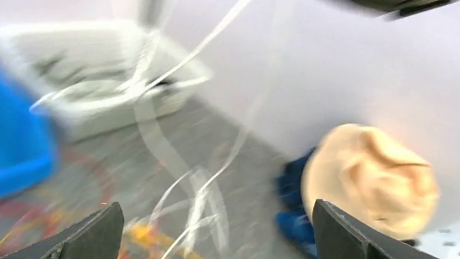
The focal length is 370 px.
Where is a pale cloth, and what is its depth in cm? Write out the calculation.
Pixel: (358, 169)
Edges: (307, 164), (439, 196)
Size in pixels = sqrt((439 - 307)**2 + (196 - 164)**2) = 136 px
Actual size ~ 22.7 cm
Depth = focal length * actual size / size in pixels = 370 * 22.7 / 136 = 61.8 cm
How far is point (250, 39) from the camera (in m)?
0.811
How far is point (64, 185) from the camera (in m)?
0.565
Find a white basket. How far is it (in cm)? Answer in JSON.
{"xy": [105, 48], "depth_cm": 82.4}
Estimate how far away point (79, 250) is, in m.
0.103
